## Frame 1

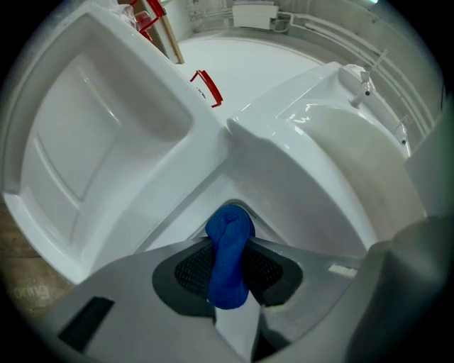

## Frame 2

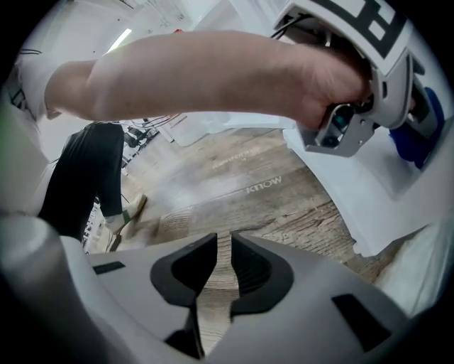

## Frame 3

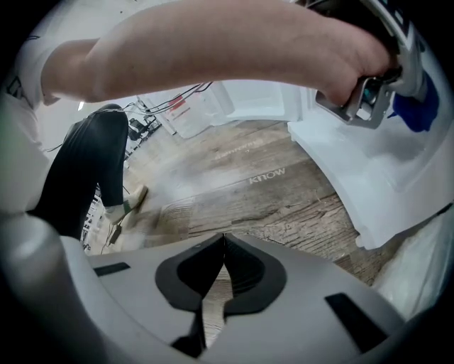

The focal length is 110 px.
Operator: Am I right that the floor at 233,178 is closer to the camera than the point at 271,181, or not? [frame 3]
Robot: no
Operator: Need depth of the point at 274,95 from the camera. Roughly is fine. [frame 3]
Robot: 234 millimetres
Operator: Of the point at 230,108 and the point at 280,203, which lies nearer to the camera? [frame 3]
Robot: the point at 280,203
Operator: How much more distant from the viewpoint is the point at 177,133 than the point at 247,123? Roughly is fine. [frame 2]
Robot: 270 millimetres
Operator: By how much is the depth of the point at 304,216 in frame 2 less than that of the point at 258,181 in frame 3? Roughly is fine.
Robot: 80 millimetres
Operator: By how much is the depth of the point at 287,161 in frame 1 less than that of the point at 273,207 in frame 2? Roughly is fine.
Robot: 139 millimetres
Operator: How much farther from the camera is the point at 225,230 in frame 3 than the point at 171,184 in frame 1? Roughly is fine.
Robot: 129 millimetres
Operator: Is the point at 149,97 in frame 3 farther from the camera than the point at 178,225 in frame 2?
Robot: yes
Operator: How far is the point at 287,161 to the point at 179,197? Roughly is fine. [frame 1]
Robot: 79 millimetres
